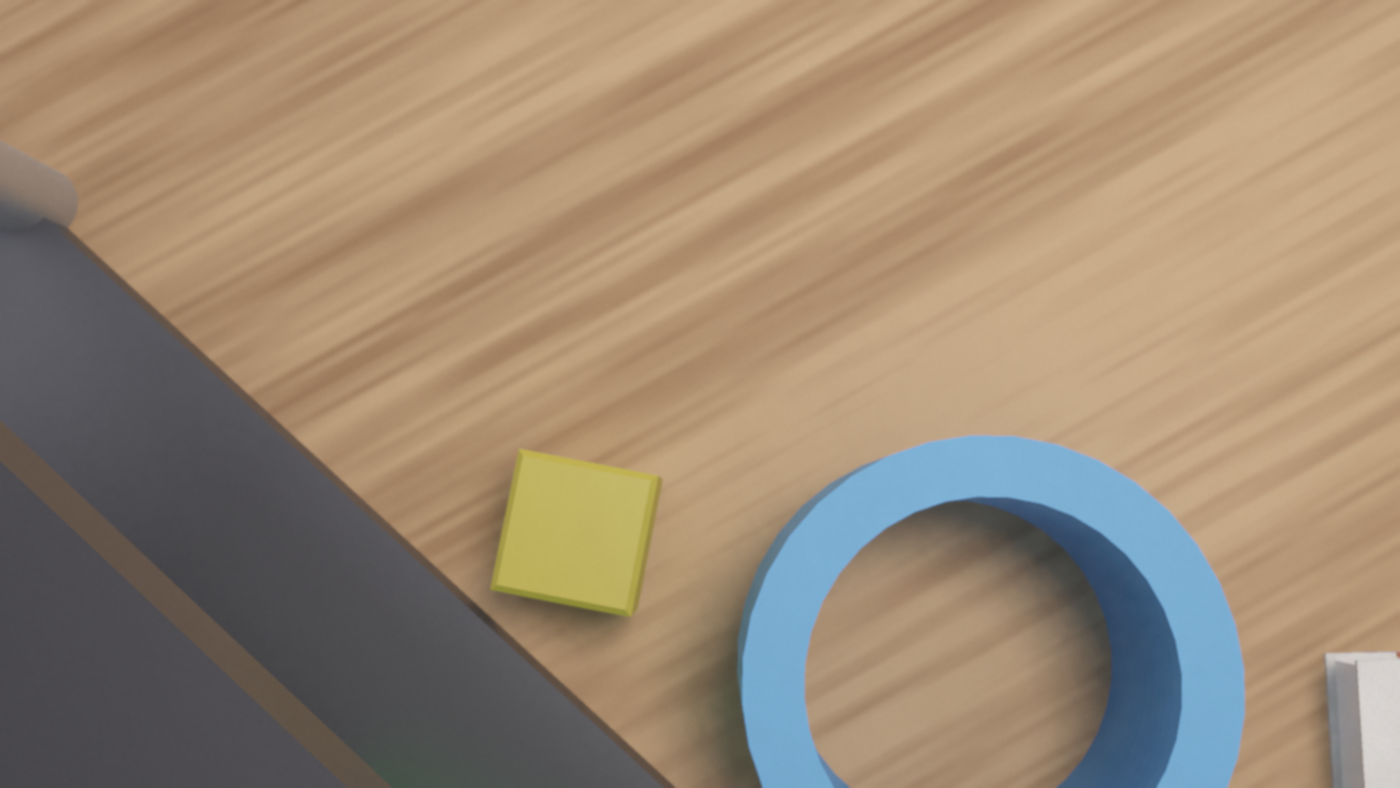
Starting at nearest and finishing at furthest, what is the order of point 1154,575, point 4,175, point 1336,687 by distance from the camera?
point 1154,575 → point 4,175 → point 1336,687

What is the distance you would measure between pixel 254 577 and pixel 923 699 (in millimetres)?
158

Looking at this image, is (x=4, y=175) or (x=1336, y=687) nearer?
(x=4, y=175)

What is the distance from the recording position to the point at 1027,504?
288 millimetres

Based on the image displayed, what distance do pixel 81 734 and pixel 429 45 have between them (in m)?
0.215

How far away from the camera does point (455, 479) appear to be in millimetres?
324

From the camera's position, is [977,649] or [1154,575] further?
[977,649]

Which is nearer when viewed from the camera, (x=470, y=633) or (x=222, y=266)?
(x=470, y=633)

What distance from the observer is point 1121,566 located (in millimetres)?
284

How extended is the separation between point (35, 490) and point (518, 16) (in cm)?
20.4

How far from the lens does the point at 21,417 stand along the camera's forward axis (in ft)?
1.032

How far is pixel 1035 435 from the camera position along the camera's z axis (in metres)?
0.324

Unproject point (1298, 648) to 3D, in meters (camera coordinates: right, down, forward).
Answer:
(0.141, 0.060, 0.319)

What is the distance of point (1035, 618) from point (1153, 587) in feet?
0.166

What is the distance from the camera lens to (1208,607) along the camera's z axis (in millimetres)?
273

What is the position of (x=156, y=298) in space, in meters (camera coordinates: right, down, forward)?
(-0.132, -0.023, 0.329)

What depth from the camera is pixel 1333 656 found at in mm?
318

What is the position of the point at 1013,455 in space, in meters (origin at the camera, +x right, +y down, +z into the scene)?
(0.064, 0.013, 0.276)

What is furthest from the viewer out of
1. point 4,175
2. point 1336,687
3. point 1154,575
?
point 1336,687

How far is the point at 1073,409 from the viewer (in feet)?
1.065

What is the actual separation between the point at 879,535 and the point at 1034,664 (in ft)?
0.155

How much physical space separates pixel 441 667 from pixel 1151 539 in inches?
6.22

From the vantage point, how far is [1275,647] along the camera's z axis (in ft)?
1.047
